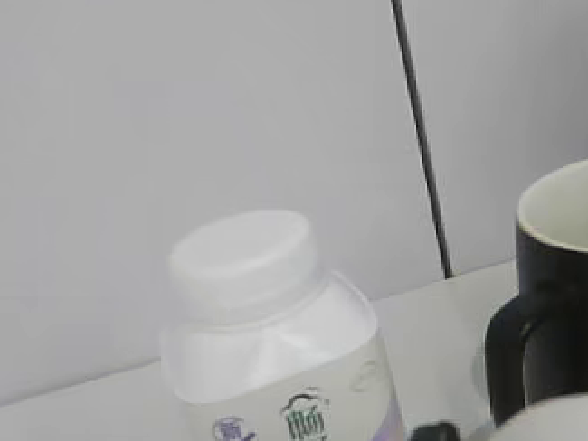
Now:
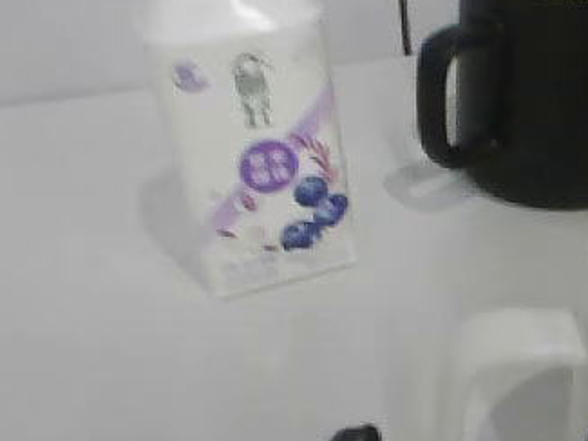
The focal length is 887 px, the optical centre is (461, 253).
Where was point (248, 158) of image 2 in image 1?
out of view
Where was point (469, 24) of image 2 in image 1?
[536, 292]
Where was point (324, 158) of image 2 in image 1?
out of view
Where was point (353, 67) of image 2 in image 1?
[393, 301]
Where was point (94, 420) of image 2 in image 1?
out of view
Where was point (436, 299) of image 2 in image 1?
out of view
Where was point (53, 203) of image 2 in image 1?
out of view
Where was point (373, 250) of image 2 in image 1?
out of view
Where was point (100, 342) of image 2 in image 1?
out of view
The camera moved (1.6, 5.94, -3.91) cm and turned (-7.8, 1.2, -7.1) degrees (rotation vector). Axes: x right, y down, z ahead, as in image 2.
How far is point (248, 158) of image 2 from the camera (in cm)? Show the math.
Same point in image 1: out of view, so can't triangulate
Depth ~ 28.6 cm
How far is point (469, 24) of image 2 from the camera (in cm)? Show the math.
Same point in image 1: (536, 292)
Lens distortion: small
With the camera's turn undone = (536, 292) rotated by (7.8, -1.2, 7.1) degrees = (520, 179)
Disparity in y = 179 - 24 = 155 px
Pixels from centre = 179 - 253 = -74 px
Depth = (focal length * move down - pixels from centre * move ahead) / disparity = (887 * 5.94 - (-74) * (-3.91)) / 155 = (5268.78 - 289.34) / 155 = 4979.44 / 155 = 32.1 cm
